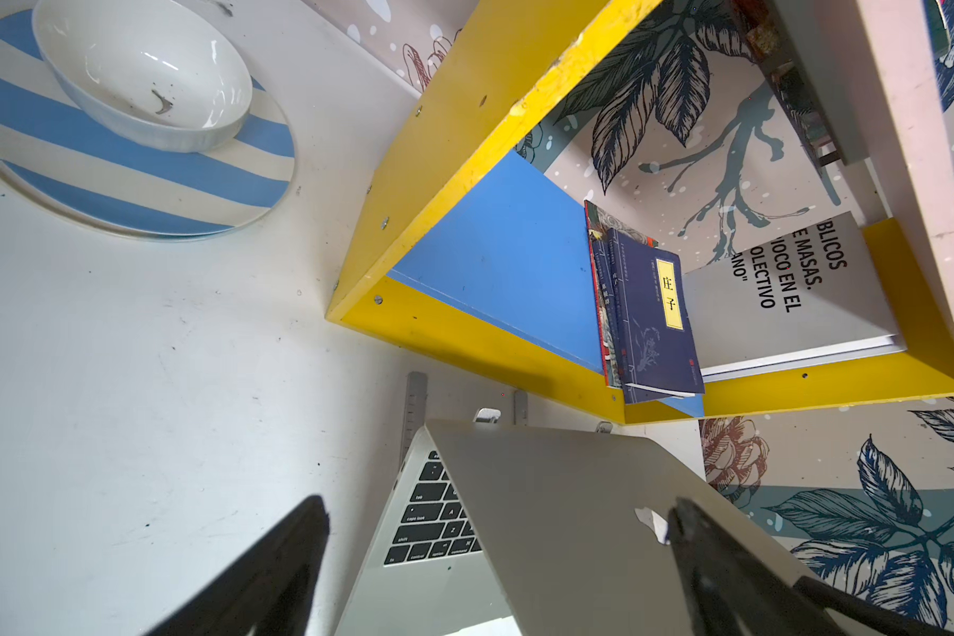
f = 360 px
* **fingertip advance needed to reach the black keyboard at <434, 523>:** 12.3cm
* **required end effector move to reach the striped plate at <165, 181>:** left: 28.9cm, up: 4.3cm, forward: 25.8cm
* **the black keyboard at <434, 523> left or right of hand:** left
* **Vertical direction from the tool axis to the black keyboard at <434, 523> in wrist view:** down
